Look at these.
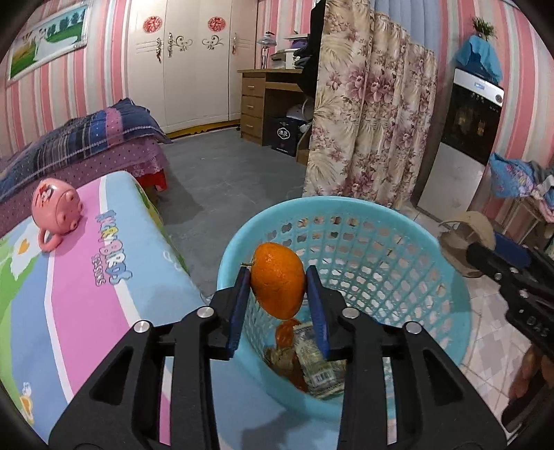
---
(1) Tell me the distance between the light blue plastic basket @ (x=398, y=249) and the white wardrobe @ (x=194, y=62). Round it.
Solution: 8 feet.
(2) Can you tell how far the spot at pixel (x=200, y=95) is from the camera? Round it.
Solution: 7 feet.
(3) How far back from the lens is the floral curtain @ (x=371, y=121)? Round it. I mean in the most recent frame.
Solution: 2 feet.
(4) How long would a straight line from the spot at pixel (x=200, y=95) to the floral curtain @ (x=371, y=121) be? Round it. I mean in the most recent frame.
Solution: 7 feet.
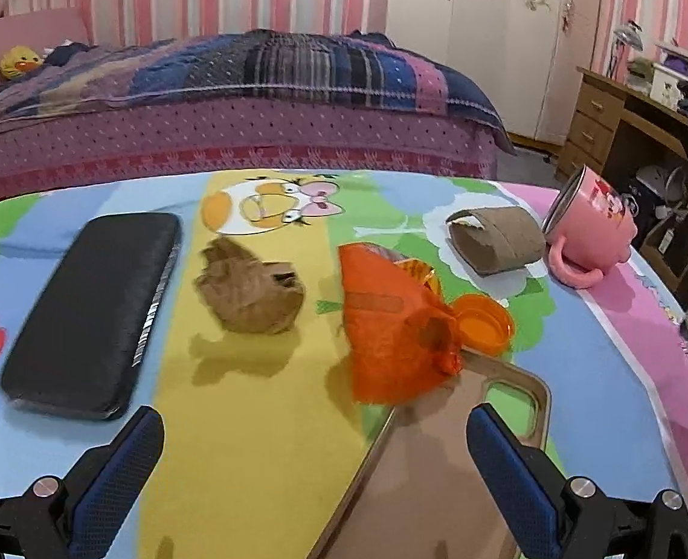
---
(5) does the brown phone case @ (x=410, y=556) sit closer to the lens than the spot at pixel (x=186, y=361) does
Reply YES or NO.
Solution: YES.
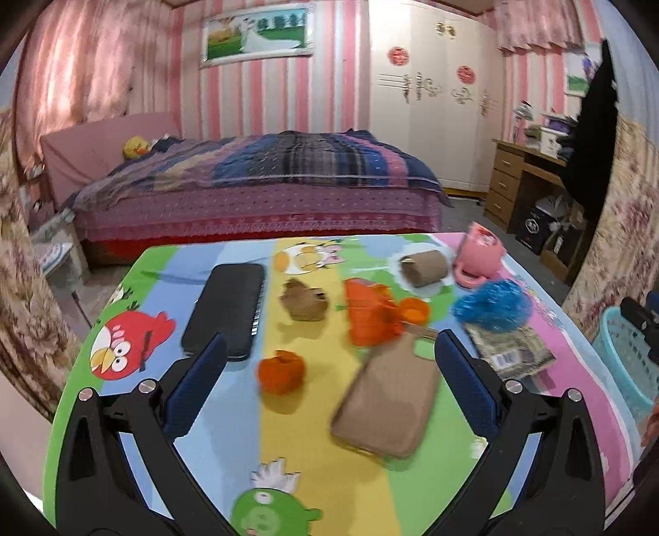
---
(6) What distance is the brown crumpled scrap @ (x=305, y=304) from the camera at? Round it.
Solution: 1 foot.
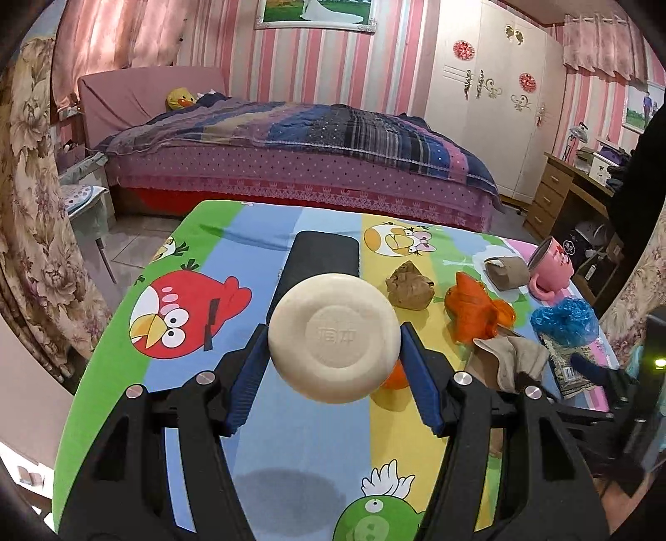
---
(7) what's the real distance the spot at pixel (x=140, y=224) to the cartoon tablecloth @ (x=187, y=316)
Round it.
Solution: 5 feet.
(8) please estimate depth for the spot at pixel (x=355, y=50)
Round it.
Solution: 7 feet.
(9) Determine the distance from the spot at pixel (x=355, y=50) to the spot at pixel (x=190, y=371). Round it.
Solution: 10 feet.
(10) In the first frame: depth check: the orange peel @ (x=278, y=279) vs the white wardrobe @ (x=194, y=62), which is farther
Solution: The white wardrobe.
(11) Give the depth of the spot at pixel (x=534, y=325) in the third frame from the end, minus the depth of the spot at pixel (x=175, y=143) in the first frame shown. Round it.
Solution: -6 feet.
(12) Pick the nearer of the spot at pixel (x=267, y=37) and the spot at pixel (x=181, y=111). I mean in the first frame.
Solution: The spot at pixel (x=267, y=37).
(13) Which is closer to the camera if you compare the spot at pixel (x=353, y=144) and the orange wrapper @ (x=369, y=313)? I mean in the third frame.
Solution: The orange wrapper @ (x=369, y=313).
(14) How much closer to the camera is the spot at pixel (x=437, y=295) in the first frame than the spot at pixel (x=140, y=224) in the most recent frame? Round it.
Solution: 3 feet.
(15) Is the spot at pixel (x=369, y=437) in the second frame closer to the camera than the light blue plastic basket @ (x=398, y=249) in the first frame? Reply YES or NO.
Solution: YES.
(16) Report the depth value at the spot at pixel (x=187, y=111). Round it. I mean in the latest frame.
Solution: 5 feet.
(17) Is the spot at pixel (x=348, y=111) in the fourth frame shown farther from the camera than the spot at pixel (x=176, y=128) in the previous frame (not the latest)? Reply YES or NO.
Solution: NO.
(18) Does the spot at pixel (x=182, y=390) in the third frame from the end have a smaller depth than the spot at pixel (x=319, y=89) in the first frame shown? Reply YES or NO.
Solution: YES.
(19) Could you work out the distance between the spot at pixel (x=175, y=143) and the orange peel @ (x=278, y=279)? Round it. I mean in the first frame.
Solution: 8 feet.
